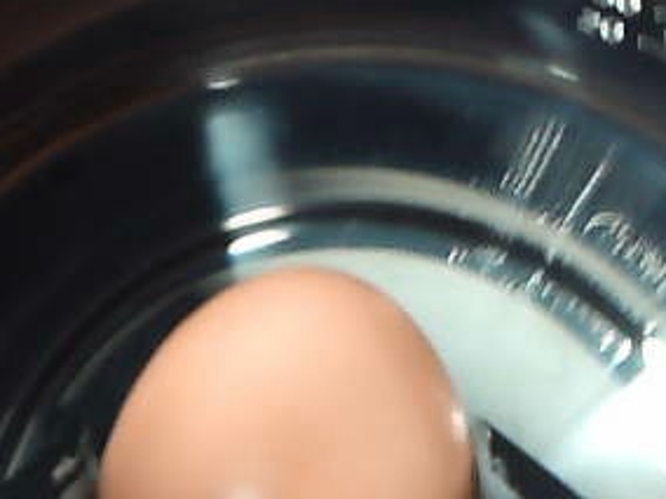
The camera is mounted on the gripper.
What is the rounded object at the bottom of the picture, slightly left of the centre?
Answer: The object appears to be a brown egg.
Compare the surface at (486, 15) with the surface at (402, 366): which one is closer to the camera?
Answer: the surface at (402, 366)
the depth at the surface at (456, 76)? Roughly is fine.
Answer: 7 inches
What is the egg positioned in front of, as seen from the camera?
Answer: The egg is in front of a shiny, curved surface that resembles clear glass or plastic.
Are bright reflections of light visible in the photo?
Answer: Yes, they are.
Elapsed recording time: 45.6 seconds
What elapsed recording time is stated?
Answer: The stated elapsed recording time is 45.6 seconds.
